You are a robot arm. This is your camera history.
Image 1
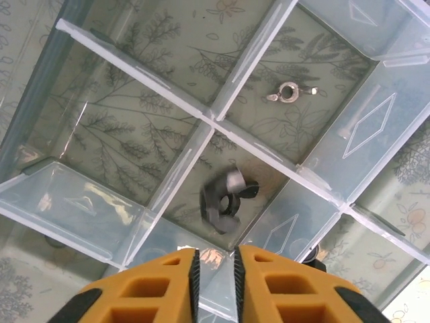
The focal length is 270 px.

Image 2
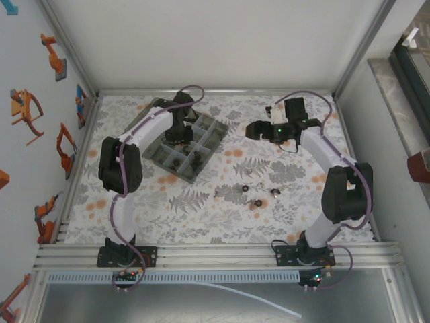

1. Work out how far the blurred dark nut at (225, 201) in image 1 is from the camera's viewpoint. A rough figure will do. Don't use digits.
seventeen centimetres
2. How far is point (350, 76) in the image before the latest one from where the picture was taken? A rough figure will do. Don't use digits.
fifteen centimetres
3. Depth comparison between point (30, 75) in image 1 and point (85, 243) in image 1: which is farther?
point (30, 75) in image 1
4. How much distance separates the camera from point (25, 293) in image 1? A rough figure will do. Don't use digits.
eighteen centimetres
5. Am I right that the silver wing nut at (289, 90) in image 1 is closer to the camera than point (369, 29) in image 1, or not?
no
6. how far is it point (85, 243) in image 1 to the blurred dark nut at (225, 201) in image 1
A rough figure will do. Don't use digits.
eight centimetres
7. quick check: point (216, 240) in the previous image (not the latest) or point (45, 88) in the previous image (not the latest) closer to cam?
point (45, 88) in the previous image (not the latest)
